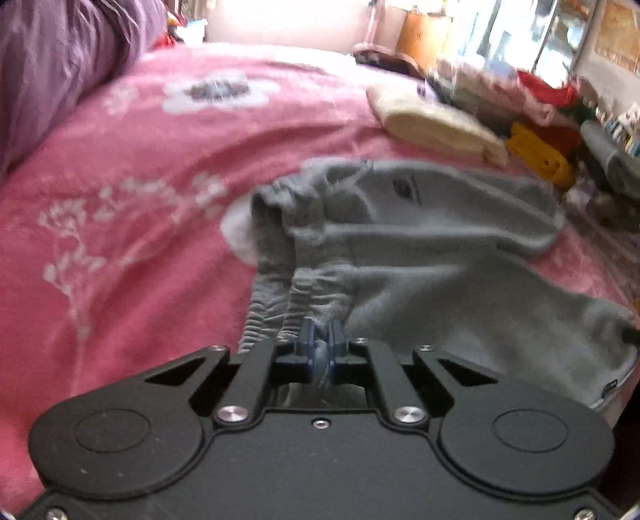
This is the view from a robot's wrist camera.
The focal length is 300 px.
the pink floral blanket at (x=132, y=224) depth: 20.6 centimeters
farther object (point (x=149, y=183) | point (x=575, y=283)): point (x=575, y=283)
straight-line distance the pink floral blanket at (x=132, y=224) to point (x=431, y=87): 70.5 centimeters
